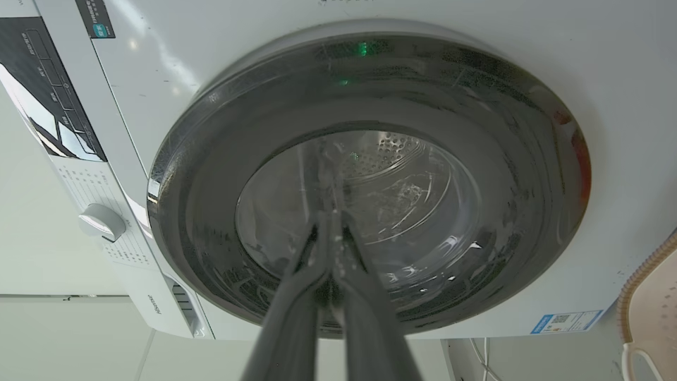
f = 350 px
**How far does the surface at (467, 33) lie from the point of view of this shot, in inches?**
12.5 in

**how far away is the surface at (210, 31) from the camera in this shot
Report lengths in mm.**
302 mm

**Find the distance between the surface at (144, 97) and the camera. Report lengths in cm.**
33.6 cm

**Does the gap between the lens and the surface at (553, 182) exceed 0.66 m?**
no

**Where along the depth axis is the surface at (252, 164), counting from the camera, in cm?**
34.4 cm

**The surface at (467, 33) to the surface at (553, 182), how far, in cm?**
17.9 cm

